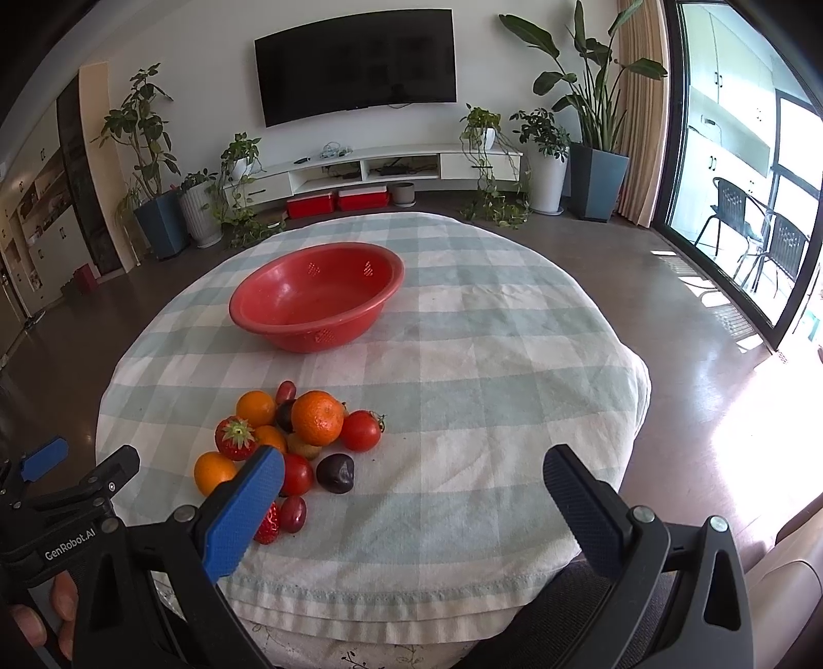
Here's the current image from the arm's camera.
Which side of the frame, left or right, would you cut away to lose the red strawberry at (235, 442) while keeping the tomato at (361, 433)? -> Left
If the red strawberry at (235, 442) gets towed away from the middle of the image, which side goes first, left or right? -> Left
